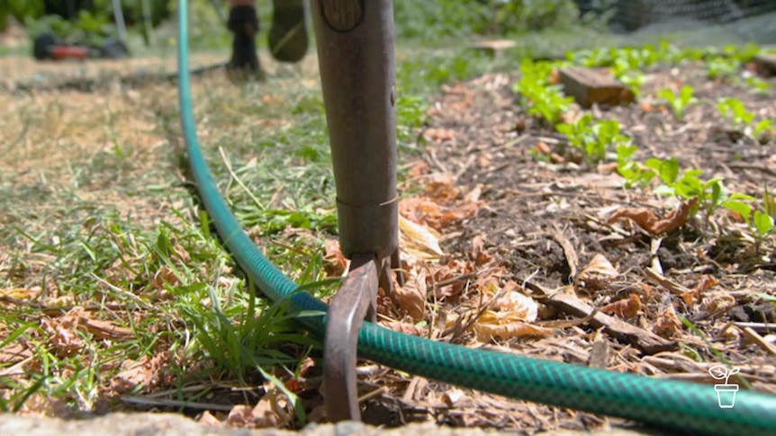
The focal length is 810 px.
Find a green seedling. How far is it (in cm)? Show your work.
Location: (689, 185)
Opposite edges: (646, 163), (723, 203)
Apparent span = √((723 - 646)² + (203 - 163)²) = 87 px
Physical span ≈ 7.7 cm
Distance = focal length · physical span / apparent span = 810 · 7.7 / 87 = 71.7 cm
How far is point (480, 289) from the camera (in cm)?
64.4
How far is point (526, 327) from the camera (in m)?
0.595
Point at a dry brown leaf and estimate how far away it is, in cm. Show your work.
Location: (653, 218)
Opposite edges: (608, 220), (689, 215)
Apparent span = √((689 - 608)² + (220 - 215)²) = 81 px
Physical span ≈ 7.1 cm
Distance = focal length · physical span / apparent span = 810 · 7.1 / 81 = 71.0 cm
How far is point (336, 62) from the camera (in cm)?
53.6
